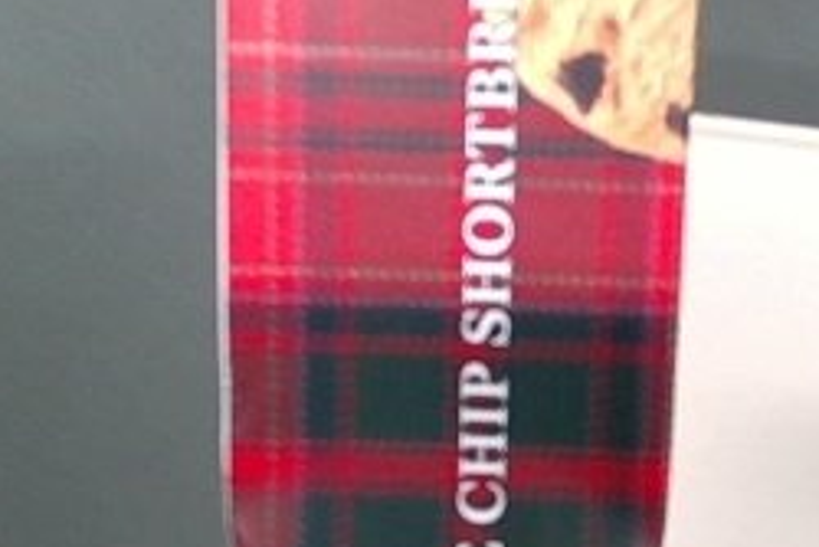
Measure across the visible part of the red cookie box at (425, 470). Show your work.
Physical size: about 3.9 cm
Edges: (227, 470), (666, 470)
Size in pixels = 666 - 227 = 439 px
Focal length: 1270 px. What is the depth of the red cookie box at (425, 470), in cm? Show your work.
Depth = focal length * physical size / size in pixels = 1270 * 3.9 / 439 = 11.3 cm
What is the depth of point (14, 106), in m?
0.357
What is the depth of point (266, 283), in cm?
11.0
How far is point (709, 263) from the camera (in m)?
0.376
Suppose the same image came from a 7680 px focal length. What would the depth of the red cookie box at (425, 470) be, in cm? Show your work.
Depth = focal length * physical size / size in pixels = 7680 * 3.9 / 439 = 68.2 cm
